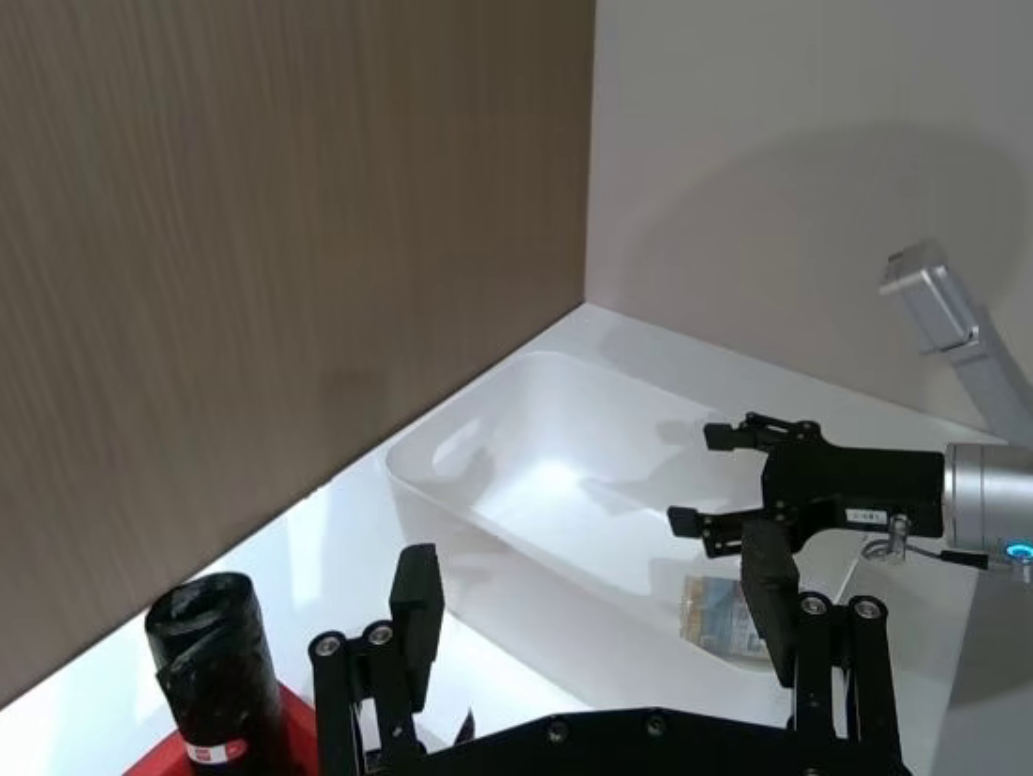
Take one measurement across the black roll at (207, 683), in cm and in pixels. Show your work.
Actual span: about 5.0 cm
Edges: (166, 693), (270, 669)
Span in the image = sqrt((270 - 166)^2 + (693 - 669)^2) = 107 px
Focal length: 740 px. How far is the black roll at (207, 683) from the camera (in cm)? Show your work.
Distance from the camera = focal length * actual span / span in the image = 740 * 5.0 / 107 = 34.6 cm
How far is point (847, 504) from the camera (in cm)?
40.3
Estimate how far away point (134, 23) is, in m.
0.414
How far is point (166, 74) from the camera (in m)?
0.437
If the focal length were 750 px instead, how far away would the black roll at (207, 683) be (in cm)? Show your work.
Distance from the camera = focal length * actual span / span in the image = 750 * 5.0 / 107 = 35.0 cm
